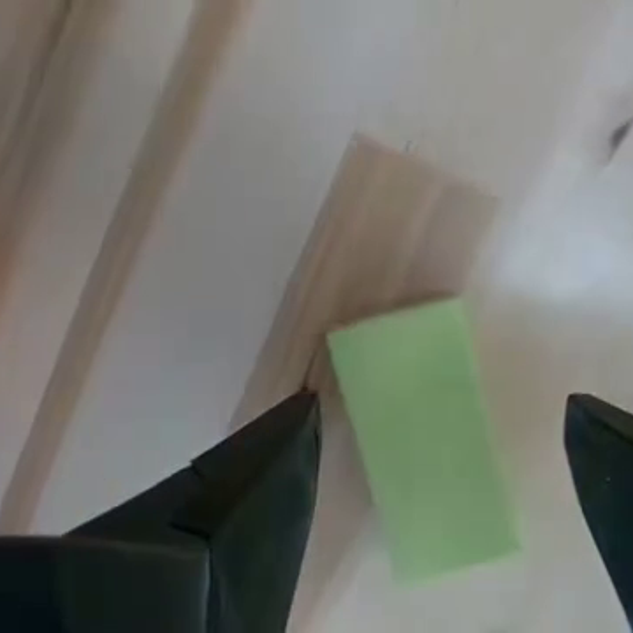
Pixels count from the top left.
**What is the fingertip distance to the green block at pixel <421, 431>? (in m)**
about 0.019 metres

